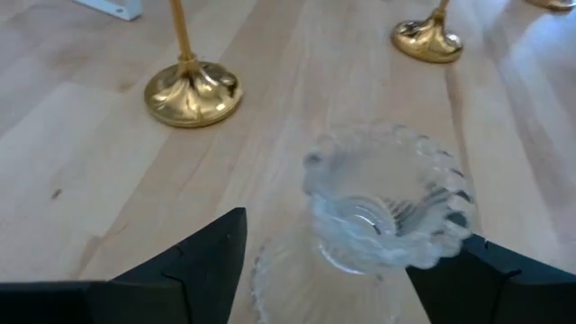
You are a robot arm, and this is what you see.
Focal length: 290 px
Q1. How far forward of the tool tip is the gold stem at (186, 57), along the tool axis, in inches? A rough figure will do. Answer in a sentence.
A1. The forward offset of the gold stem at (186, 57) from the gripper's fingertips along the tool axis is 4 inches.

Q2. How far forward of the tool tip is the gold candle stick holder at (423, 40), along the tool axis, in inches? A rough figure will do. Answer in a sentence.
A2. The forward offset of the gold candle stick holder at (423, 40) from the gripper's fingertips along the tool axis is 7 inches.

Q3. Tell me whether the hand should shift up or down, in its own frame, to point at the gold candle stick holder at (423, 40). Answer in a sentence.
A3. For pointing at the gold candle stick holder at (423, 40), the required vertical shift in the gripper's own frame is up.

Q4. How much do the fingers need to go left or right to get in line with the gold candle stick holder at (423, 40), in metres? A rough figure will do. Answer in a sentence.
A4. Taken left-right from the claw, the gold candle stick holder at (423, 40) is located 0.11 metres to the right.

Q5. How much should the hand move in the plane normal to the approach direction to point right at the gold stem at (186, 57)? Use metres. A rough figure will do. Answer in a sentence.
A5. Aligning the claw with the gold stem at (186, 57) in the gripper's frame takes 0.08 metres to the left and 0.06 metres up.

